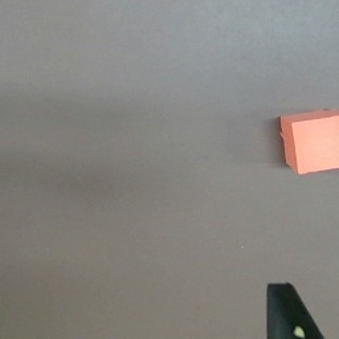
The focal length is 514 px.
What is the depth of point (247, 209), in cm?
63.3
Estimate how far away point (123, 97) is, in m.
0.624
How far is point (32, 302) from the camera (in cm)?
66.1
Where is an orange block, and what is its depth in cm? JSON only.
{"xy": [318, 140], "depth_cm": 56.0}
